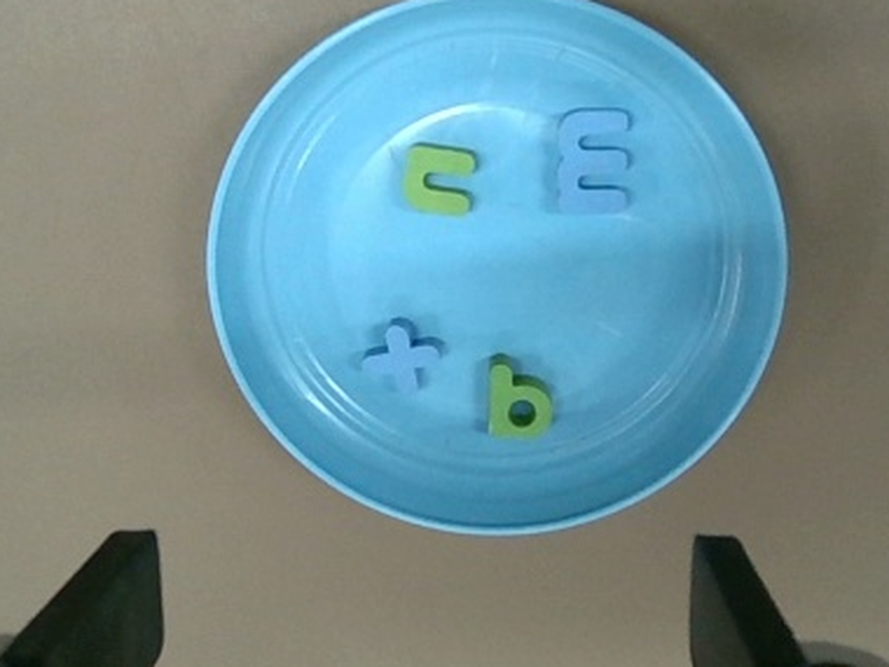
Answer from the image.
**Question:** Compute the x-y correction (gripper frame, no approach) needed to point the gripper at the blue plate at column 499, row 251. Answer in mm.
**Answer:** 16 millimeters to the right; 45 millimeters up.

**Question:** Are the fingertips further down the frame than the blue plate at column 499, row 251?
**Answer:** Yes.

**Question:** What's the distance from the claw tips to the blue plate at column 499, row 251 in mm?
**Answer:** Approximately 179 millimeters.

